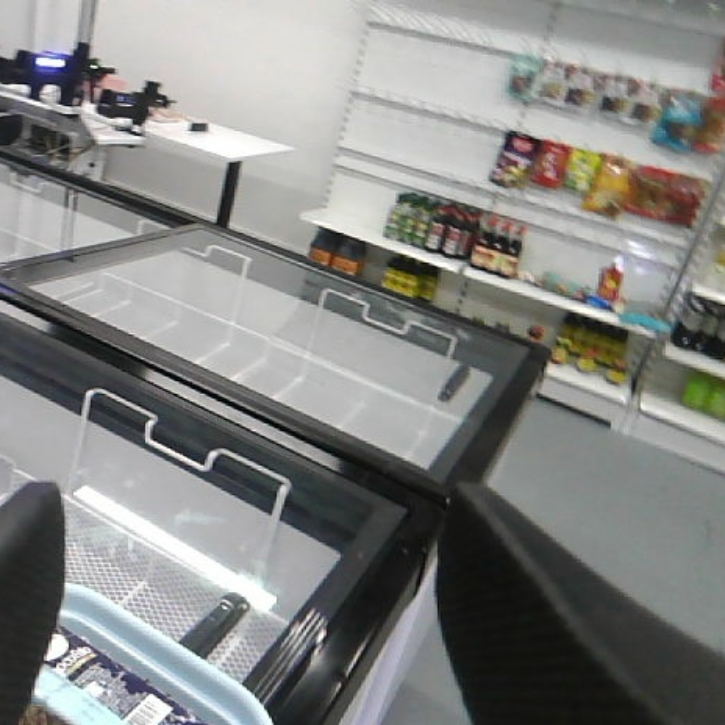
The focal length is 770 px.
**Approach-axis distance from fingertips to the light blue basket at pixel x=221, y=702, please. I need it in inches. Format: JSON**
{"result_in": 9.1}

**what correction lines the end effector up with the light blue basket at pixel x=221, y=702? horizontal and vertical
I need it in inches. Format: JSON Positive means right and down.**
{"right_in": -0.8, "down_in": 10.9}

